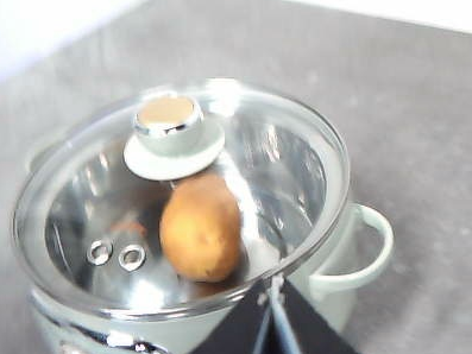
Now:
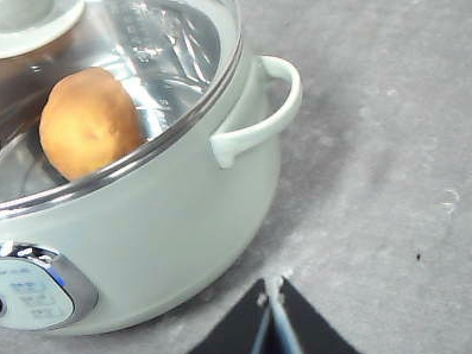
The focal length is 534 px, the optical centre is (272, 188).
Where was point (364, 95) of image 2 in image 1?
[439, 230]
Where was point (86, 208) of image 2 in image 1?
[201, 323]
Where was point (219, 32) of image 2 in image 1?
[326, 175]
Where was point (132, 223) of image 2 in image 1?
hidden
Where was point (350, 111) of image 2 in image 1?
[424, 242]
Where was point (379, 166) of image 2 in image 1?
[445, 305]
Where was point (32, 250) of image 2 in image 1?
[147, 347]
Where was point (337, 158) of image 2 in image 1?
[406, 287]
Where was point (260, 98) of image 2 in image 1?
[355, 241]
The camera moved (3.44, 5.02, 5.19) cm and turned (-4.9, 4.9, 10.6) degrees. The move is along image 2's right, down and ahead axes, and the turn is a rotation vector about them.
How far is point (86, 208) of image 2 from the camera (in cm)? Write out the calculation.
In image 1: (201, 323)
Lens distortion: small
Corrected for the turn = (201, 323) rotated by (4.9, -4.9, -10.6) degrees = (178, 292)
Shift in x = 178 - 86 = 92 px
Pixels from centre = 178 - 272 = -94 px
Depth = (focal length * move right - pixels from centre * move ahead) / shift = (534 * 3.44 - (-94) * 5.19) / 92 = (1836.96 - (-487.86)) / 92 = 2324.82 / 92 = 25.3 cm
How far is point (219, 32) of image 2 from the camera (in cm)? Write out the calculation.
In image 1: (326, 175)
Lens distortion: small
Corrected for the turn = (326, 175) rotated by (4.9, -4.9, -10.6) degrees = (273, 124)
Shift in y = 124 - 32 = 92 px
Pixels from centre = 124 - 188 = -64 px
Depth = (focal length * move down - pixels from centre * move ahead) / shift = (534 * 5.02 - (-64) * 5.19) / 92 = (2680.68 - (-332.16)) / 92 = 3012.84 / 92 = 32.7 cm
